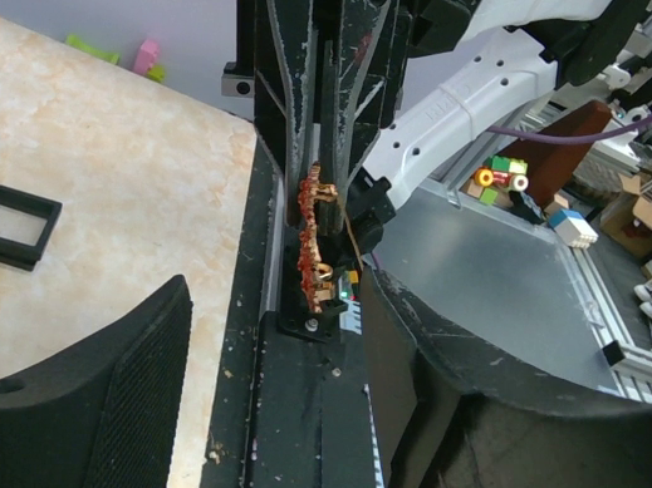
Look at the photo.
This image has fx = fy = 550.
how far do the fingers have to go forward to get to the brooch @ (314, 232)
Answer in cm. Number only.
2.0
